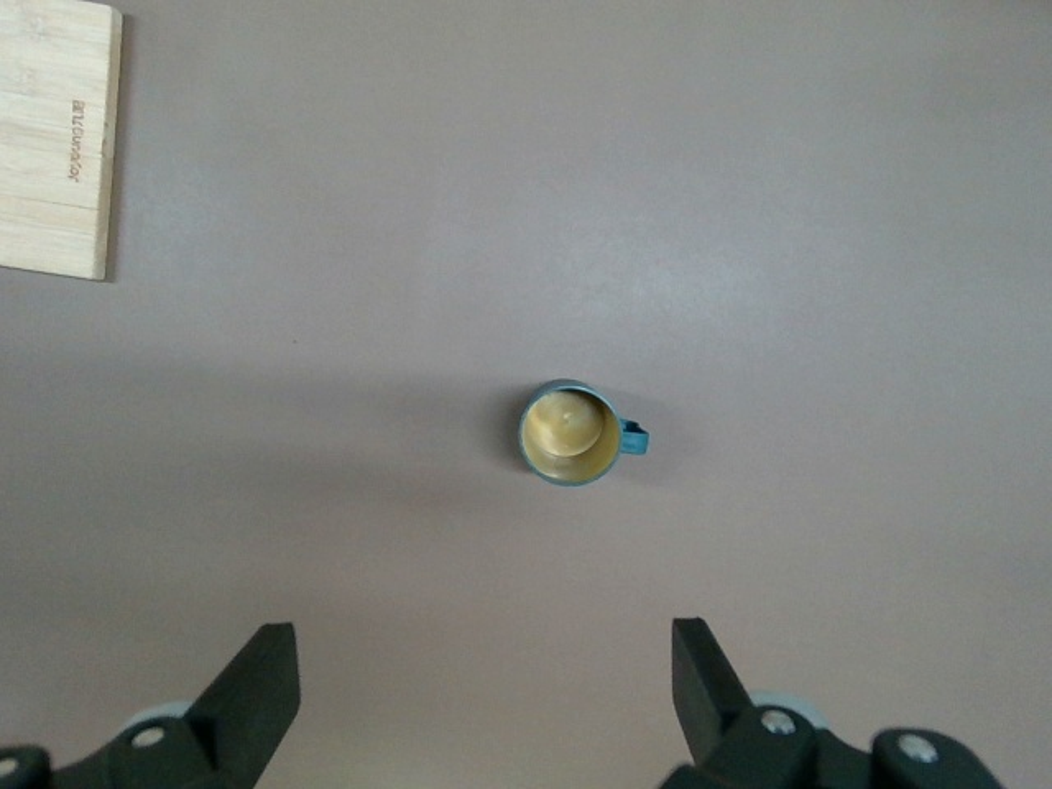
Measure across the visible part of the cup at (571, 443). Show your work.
Physical size ≈ 9.1 cm
Edge pixels: (544, 478), (607, 400)
Apparent size = √((607 - 544)² + (478 - 400)²) = 100 px
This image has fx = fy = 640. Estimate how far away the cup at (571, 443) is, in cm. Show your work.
Depth = focal length × physical size / apparent size = 640 × 9.1 / 100 = 58.2 cm
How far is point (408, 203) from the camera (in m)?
0.583
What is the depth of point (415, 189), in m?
0.581
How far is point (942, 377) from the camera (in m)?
0.586
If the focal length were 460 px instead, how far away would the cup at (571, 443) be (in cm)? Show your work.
Depth = focal length × physical size / apparent size = 460 × 9.1 / 100 = 41.9 cm
